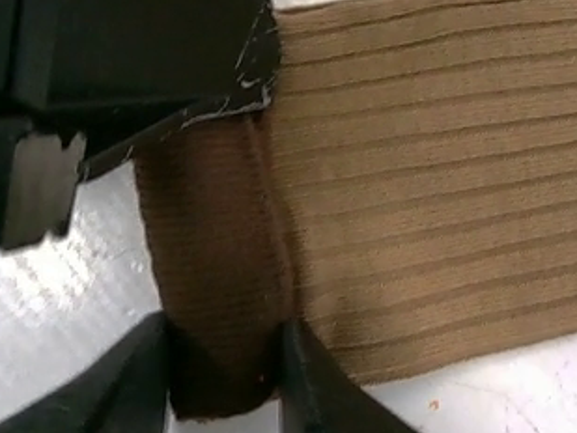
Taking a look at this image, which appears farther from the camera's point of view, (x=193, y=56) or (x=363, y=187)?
(x=363, y=187)

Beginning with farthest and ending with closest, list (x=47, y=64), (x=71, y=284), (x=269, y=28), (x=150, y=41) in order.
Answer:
(x=71, y=284), (x=269, y=28), (x=150, y=41), (x=47, y=64)

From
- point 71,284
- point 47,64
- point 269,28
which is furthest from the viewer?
point 71,284

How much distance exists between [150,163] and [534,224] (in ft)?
0.26

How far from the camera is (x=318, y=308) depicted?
0.489 feet

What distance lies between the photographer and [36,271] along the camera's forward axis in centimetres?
15.4

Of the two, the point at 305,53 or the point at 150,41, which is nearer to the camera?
the point at 150,41

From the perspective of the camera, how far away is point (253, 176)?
14.2cm

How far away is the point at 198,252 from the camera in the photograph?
0.455 feet

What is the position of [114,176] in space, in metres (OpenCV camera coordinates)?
(-0.037, -0.008, 0.155)

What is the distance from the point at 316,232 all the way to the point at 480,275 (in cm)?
3.5

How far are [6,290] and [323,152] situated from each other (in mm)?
74

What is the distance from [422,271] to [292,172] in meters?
0.03

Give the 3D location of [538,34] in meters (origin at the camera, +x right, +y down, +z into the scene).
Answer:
(0.052, -0.038, 0.156)

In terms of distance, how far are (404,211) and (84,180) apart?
79 mm

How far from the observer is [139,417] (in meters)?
0.11

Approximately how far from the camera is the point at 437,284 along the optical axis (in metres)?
0.15

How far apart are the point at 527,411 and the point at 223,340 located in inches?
2.68

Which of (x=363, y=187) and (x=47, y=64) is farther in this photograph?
(x=363, y=187)

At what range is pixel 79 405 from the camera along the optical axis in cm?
9.2

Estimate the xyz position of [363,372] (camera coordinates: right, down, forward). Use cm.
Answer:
(1.5, 3.2, 15.1)

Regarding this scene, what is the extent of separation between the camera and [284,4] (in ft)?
0.51

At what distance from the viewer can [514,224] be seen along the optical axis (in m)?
0.15
